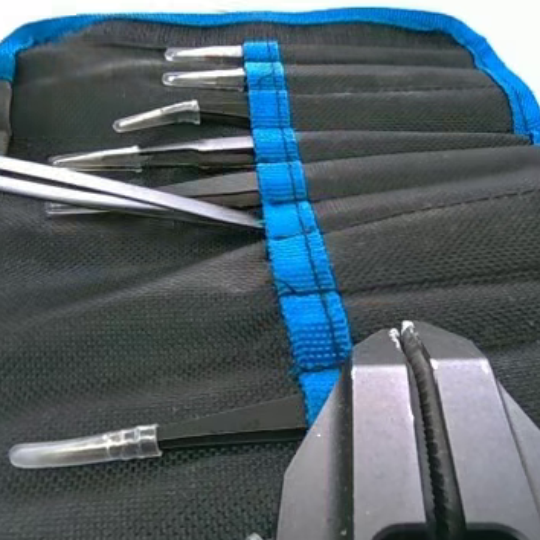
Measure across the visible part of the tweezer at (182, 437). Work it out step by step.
Actual span ≈ 5.2 cm
Edge pixels: (17, 467), (304, 415)
Apparent span = sqrt((304 - 17)^2 + (467 - 415)^2) = 292 px
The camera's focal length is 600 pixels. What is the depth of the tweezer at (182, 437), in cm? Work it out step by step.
Depth = focal length * actual span / apparent span = 600 * 5.2 / 292 = 10.7 cm
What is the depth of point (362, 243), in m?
0.139
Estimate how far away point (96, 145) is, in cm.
17.8
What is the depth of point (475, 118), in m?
0.193
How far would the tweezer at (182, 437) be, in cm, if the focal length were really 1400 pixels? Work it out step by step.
Depth = focal length * actual span / apparent span = 1400 * 5.2 / 292 = 24.9 cm
